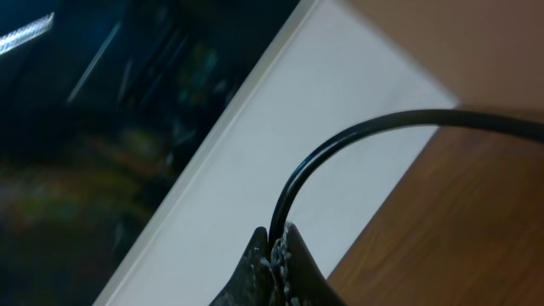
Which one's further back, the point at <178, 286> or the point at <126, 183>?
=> point at <126, 183>
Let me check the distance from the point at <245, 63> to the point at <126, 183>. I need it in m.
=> 1.31
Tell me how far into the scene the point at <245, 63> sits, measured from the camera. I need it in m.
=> 2.14
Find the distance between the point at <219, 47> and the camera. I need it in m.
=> 2.11
